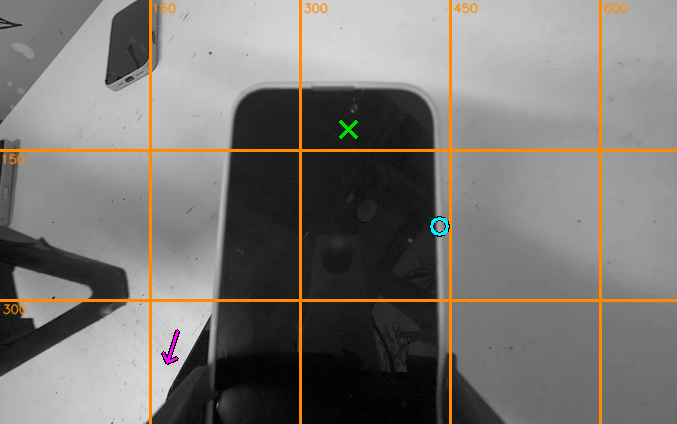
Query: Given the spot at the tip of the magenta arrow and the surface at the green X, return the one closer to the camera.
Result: The surface at the green X
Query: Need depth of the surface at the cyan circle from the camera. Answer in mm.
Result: 98 millimeters
